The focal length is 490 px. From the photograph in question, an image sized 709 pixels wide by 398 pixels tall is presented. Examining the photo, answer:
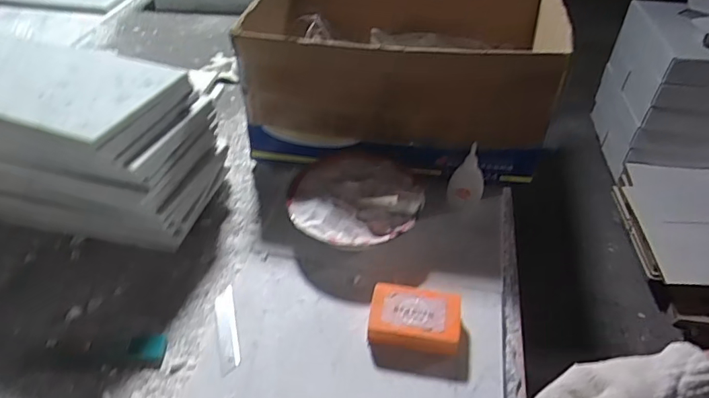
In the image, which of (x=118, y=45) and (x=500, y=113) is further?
(x=118, y=45)

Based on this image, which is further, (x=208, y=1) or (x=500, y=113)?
(x=208, y=1)

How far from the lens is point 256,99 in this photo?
0.657 m

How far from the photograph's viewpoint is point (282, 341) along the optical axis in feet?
1.713

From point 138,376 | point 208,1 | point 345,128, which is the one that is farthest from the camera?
point 208,1

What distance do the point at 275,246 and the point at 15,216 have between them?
1.145 feet

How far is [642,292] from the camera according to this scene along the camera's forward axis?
1.602 meters

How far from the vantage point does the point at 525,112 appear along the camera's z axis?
61.0cm

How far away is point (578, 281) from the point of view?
163.0 cm

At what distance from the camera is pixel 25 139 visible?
52.9 cm

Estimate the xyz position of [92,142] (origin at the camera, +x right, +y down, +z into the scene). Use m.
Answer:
(-0.259, -0.055, 0.488)

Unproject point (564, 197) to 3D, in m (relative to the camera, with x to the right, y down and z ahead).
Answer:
(0.745, -0.004, 1.759)

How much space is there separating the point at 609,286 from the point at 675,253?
278 millimetres

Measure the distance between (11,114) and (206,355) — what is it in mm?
318

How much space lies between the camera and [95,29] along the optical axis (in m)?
1.116

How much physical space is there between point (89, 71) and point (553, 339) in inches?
55.65

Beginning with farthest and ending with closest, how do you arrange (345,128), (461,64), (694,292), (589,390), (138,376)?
1. (694,292)
2. (345,128)
3. (461,64)
4. (138,376)
5. (589,390)

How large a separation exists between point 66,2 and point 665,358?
4.433 ft

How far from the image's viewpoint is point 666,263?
1.376m

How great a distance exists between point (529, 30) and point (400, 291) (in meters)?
0.603

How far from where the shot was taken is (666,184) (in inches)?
61.33

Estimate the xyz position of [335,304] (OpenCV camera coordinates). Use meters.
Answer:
(-0.021, 0.117, 0.548)

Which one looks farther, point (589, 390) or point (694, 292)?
point (694, 292)
